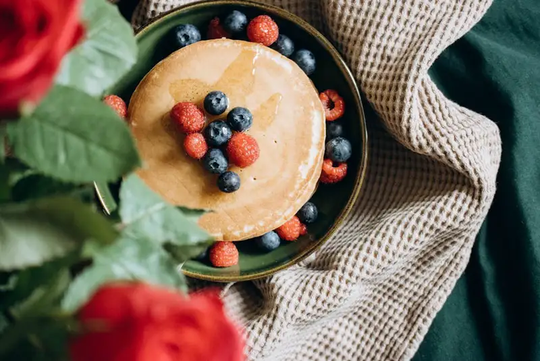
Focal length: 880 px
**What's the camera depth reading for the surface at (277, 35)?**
597 mm.

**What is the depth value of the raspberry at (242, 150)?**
562 mm.

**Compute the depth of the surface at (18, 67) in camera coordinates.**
293 mm.

